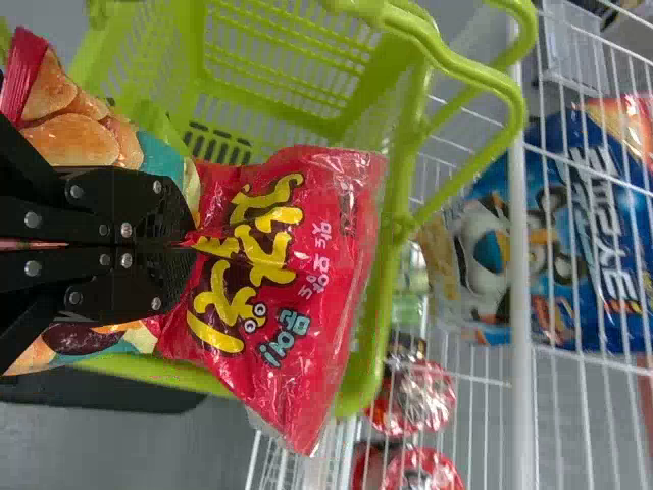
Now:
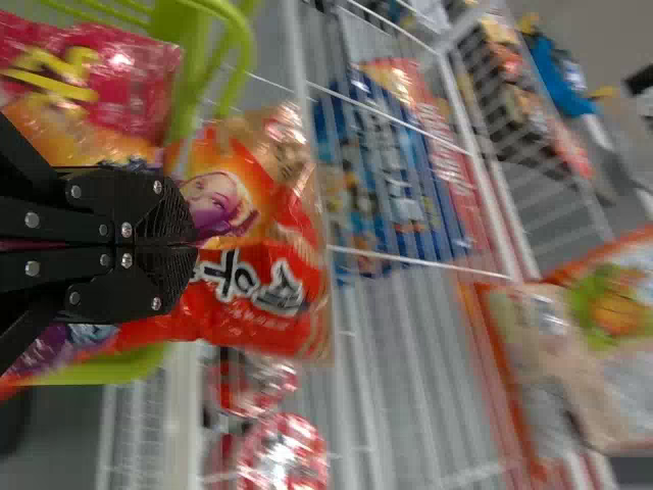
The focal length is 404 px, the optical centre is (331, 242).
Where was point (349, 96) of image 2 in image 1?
[565, 142]
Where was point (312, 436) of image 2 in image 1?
[453, 478]
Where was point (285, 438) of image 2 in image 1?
[426, 474]
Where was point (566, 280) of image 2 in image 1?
out of view
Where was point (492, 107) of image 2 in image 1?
out of view
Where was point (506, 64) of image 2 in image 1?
out of view
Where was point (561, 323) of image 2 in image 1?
out of view
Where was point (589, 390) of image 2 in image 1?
out of view
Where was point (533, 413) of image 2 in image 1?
out of view
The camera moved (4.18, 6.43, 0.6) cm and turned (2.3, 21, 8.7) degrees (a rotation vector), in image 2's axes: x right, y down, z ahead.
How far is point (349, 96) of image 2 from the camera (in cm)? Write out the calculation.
Same point in image 1: (565, 142)
Lens distortion: small
Without the rotation = (565, 142) rotated by (-2.3, -21, -8.7) degrees = (381, 150)
Parallax in y = 150 - 96 = 54 px
Pixels from centre = 150 - 242 = -92 px
Depth = (focal length * move down - pixels from centre * move ahead) / parallax = (404 * 6.43 - (-92) * 0.6) / 54 = (2597.72 - (-55.2)) / 54 = 2652.92 / 54 = 49.1 cm
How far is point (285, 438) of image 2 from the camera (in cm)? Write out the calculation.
Same point in image 1: (426, 474)
Lens distortion: small
Without the rotation = (426, 474) rotated by (-2.3, -21, -8.7) degrees = (312, 482)
Parallax in y = 482 - 438 = 44 px
Pixels from centre = 482 - 242 = 240 px
Depth = (focal length * move down - pixels from centre * move ahead) / parallax = (404 * 6.43 - 240 * 0.6) / 44 = (2597.72 - 144) / 44 = 2453.72 / 44 = 55.8 cm
